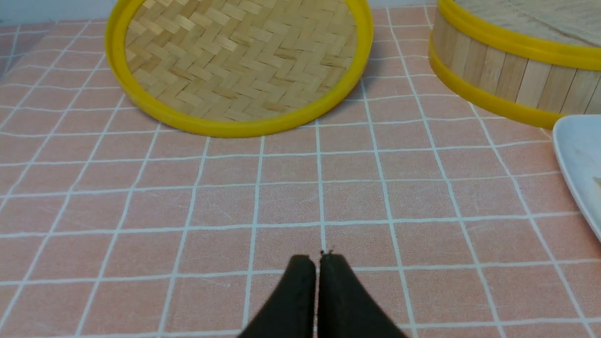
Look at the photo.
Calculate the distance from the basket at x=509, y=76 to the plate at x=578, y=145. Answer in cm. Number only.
8.0
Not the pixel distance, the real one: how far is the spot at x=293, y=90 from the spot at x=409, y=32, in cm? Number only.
18.8
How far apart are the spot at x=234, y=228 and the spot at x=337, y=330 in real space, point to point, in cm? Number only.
23.7
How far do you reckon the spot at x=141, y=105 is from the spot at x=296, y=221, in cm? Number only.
18.9
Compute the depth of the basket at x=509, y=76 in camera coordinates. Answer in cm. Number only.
37.7
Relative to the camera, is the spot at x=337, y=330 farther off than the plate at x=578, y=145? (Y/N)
N.
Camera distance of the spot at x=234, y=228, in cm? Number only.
31.0
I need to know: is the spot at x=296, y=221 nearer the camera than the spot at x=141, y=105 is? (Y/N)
Y.
